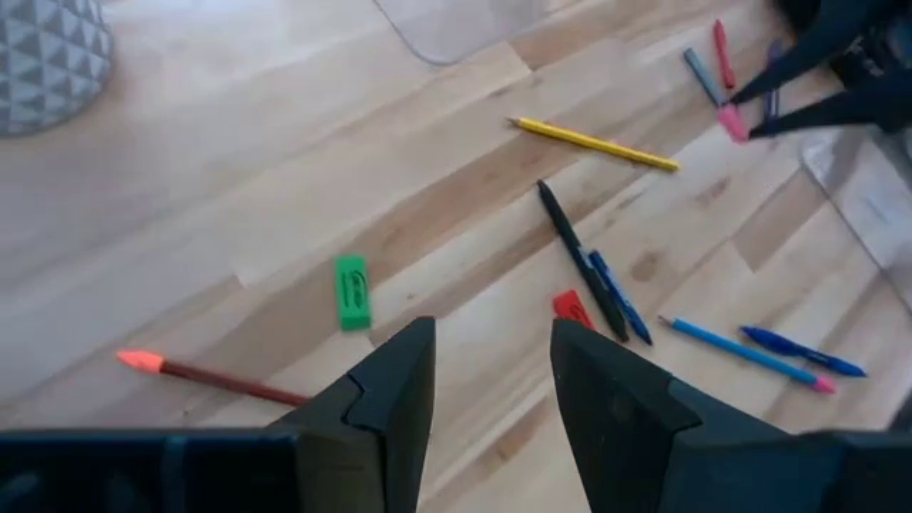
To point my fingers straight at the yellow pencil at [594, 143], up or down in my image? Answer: Up, toward the yellow pencil at [594, 143].
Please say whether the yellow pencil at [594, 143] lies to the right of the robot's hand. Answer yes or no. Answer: yes
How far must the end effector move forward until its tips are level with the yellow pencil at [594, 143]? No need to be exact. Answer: It's 31 cm.
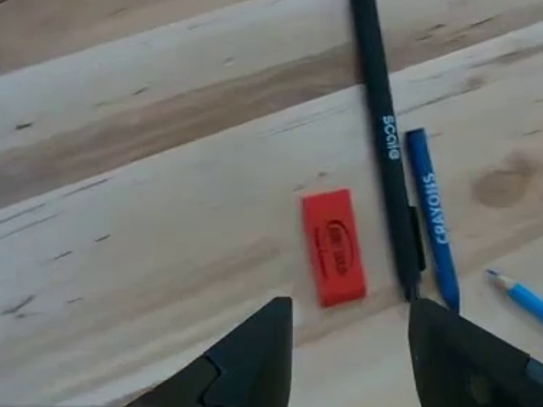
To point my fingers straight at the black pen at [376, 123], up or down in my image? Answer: Up, toward the black pen at [376, 123].
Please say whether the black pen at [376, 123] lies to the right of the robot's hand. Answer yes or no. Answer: yes
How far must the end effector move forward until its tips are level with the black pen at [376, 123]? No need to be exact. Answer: It's 10 cm.
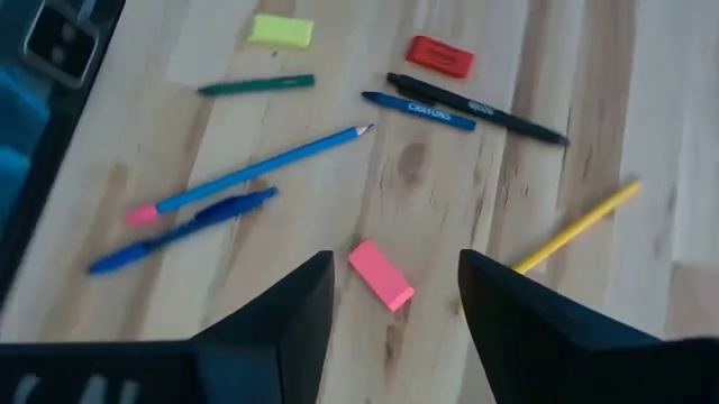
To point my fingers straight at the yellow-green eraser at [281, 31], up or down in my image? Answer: Up, toward the yellow-green eraser at [281, 31].
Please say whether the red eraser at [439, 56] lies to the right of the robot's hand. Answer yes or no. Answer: yes
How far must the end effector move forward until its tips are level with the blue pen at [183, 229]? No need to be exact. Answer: It's 14 cm.
